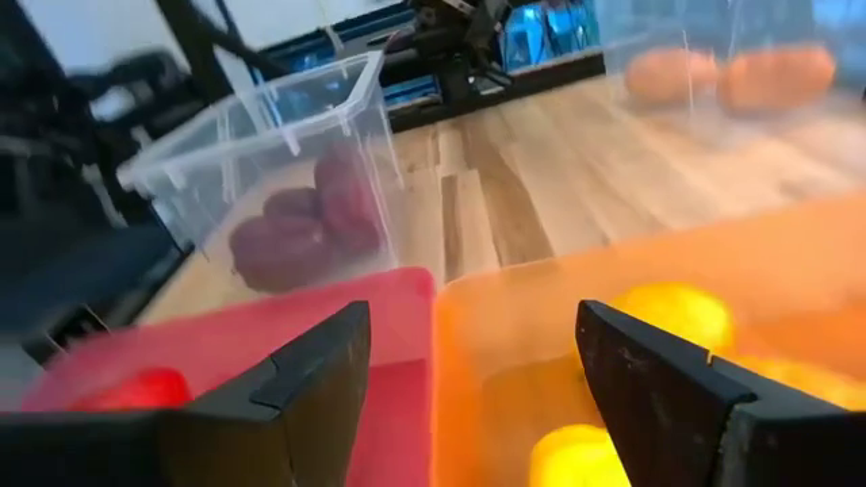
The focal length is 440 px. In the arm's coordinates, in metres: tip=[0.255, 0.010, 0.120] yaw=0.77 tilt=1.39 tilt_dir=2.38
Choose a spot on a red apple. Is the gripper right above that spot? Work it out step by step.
Red apple: at (154, 390)
Where the gripper would land: below the image
Offset right in the image: about -0.196 m
Offset up in the image: about 0.083 m
Image right, in the arm's axes = (cos(yaw), sin(yaw)) = (cos(0.77), sin(0.77)) = (0.718, 0.696)
Image up, in the arm's axes = (-sin(yaw), cos(yaw)) = (-0.696, 0.718)
Move = offset right * image right + offset up * image up = -0.196 * (0.718, 0.696) + 0.083 * (-0.696, 0.718) = (-0.198, -0.077) m
Goal = tip + move = (0.255, 0.010) + (-0.198, -0.077) = (0.057, -0.067) m
Length of the move = sqrt((-0.198)^2 + (-0.077)^2) = 0.212 m
Lined up (within 0.02 m)? 0.212 >= 0.02, so no
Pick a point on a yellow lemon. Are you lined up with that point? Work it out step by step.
Yellow lemon: at (671, 305)
Where the gripper would land: below the image
Offset right in the image: about 0.079 m
Offset up in the image: about 0.076 m
Image right, in the arm's axes = (cos(yaw), sin(yaw)) = (cos(0.77), sin(0.77)) = (0.718, 0.696)
Image up, in the arm's axes = (-sin(yaw), cos(yaw)) = (-0.696, 0.718)
Move = offset right * image right + offset up * image up = 0.079 * (0.718, 0.696) + 0.076 * (-0.696, 0.718) = (0.004, 0.110) m
Goal = tip + move = (0.255, 0.010) + (0.004, 0.110) = (0.259, 0.120) m
Length of the move = sqrt(0.004^2 + 0.110^2) = 0.110 m
Lined up (within 0.02 m)? 0.110 >= 0.02, so no
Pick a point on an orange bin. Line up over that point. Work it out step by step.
Orange bin: at (780, 261)
Where the gripper would land: below the image
Offset right in the image: about 0.149 m
Offset up in the image: about 0.108 m
Image right, in the arm's axes = (cos(yaw), sin(yaw)) = (cos(0.77), sin(0.77)) = (0.718, 0.696)
Image up, in the arm's axes = (-sin(yaw), cos(yaw)) = (-0.696, 0.718)
Move = offset right * image right + offset up * image up = 0.149 * (0.718, 0.696) + 0.108 * (-0.696, 0.718) = (0.032, 0.181) m
Goal = tip + move = (0.255, 0.010) + (0.032, 0.181) = (0.287, 0.191) m
Length of the move = sqrt(0.032^2 + 0.181^2) = 0.184 m
Lined up before the move (within 0.02 m)? 0.184 >= 0.02, so no
